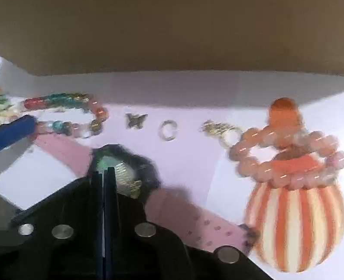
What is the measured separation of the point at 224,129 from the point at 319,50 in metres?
0.07

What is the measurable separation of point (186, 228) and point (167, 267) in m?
0.08

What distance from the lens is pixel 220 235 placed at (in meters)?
0.14

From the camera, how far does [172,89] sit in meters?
0.17

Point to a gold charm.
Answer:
(215, 126)

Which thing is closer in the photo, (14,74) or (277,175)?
(277,175)

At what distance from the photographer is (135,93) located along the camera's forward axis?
0.18 meters

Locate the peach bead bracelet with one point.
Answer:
(289, 156)

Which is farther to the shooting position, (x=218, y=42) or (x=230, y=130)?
(x=230, y=130)

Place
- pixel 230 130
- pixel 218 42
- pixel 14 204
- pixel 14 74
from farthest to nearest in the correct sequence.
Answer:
pixel 14 74, pixel 14 204, pixel 230 130, pixel 218 42

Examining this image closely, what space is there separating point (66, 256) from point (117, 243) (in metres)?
0.02

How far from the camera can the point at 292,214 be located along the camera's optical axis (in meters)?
0.13

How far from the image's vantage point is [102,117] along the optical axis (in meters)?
0.18

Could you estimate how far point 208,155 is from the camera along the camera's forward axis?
151 millimetres

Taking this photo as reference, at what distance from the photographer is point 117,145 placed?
6.76 inches

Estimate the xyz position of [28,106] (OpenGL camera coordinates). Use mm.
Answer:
(-130, 29, -216)

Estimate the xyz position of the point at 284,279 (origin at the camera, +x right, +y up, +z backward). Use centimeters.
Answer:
(6.4, -7.2, -11.9)

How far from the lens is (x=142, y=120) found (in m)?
0.17

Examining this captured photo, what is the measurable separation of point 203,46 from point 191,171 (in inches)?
2.72
